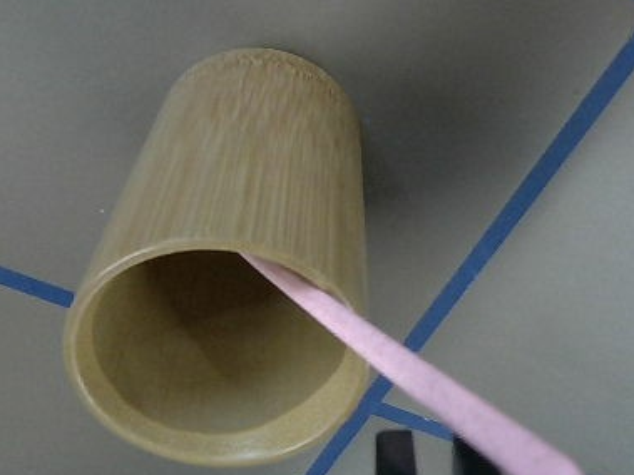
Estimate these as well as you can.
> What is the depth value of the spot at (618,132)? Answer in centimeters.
about 30.6 centimeters
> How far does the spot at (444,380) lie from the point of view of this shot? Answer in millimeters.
about 152 millimeters
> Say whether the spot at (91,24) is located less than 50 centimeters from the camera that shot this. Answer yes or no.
yes
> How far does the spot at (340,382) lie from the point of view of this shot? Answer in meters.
about 0.226 meters
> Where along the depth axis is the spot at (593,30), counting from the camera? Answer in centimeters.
about 28.2 centimeters
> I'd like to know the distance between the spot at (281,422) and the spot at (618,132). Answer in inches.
about 7.0 inches
